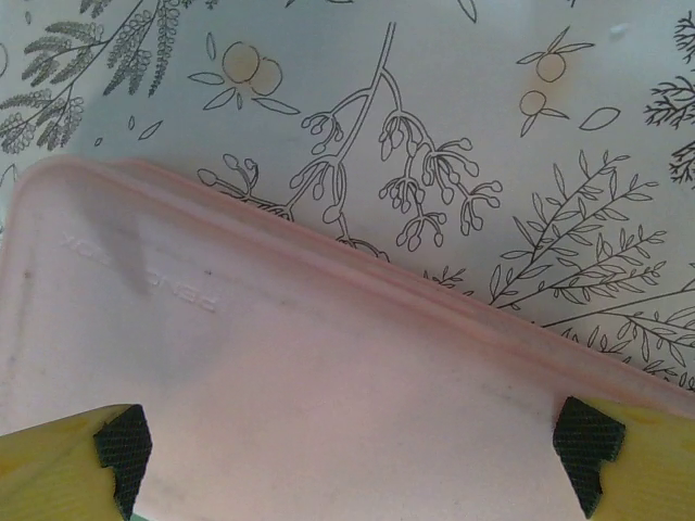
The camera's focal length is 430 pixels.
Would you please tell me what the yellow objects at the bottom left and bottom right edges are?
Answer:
They appear to be the gripper's two fingers, which have dark, textured tips.
How do pixel (60, 122) and pixel (672, 39) compare, which is closer to the camera? Reply in plain English.
Answer:
Pixel (672, 39), I think.
Check whether the distance from the camera to the flat pink case at (327, 380) is below 0.2 meters.
Answer:
yes
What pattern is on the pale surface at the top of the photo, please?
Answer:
Line-drawn branches, leaves and berries
what depth is pixel (98, 365) at
(in metres) Round it. Reply in plain English.
Answer:
It's about 0.11 meters away.
Pixel (112, 200) is less than 0.06 meters from camera, true?
Answer:
no
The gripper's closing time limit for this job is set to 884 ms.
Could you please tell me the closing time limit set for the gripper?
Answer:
The gripper's closing time limit is 884 ms.
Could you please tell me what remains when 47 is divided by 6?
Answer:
A remainder of 5
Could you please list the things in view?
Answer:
A pink case with rounded corners, a pale surface printed with plants, and two yellow gripper fingers with dark tips are in view.
